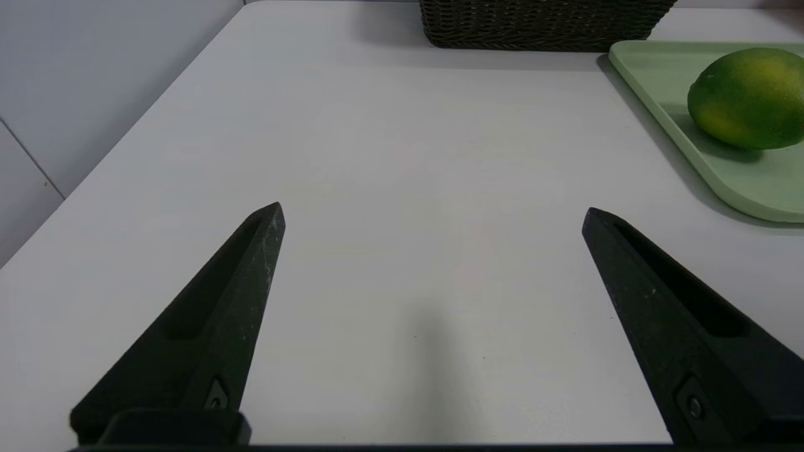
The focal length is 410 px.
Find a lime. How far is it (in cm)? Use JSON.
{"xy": [747, 97], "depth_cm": 26.4}
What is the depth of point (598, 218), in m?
0.113
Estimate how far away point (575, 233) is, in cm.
23.7
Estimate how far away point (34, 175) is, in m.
0.255
